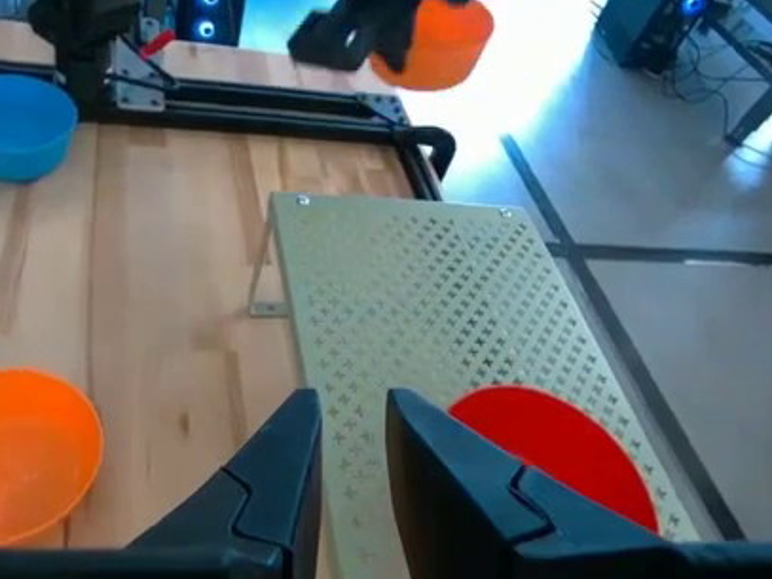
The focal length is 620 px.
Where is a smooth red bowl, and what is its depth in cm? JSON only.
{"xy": [528, 422], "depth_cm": 33.8}
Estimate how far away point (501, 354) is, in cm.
41.1
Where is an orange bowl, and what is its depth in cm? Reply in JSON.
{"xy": [0, 450], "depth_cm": 42.8}
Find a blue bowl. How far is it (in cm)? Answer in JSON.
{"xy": [10, 114], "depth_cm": 62.8}
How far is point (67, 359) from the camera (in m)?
0.490
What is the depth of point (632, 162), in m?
2.742
